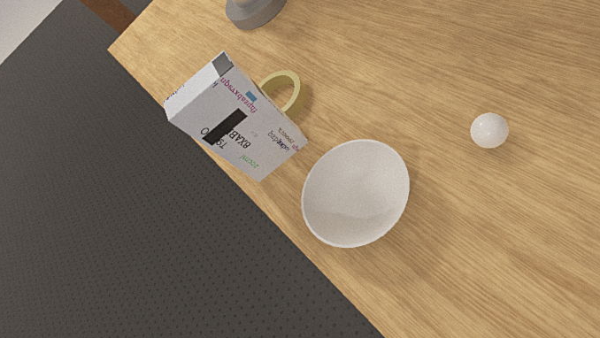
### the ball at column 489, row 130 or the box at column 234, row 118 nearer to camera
The ball.

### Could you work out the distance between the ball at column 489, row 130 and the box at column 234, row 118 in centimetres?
30.0 cm.

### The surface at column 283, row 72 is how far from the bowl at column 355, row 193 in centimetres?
26.0 cm.

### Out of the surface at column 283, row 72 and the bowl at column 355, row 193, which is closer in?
The bowl at column 355, row 193.

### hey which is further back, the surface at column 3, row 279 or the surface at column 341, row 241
The surface at column 3, row 279.

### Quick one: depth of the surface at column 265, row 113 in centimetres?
48.6 cm.

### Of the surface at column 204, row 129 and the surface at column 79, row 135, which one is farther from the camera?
The surface at column 79, row 135.

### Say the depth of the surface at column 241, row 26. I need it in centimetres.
76.6 cm.

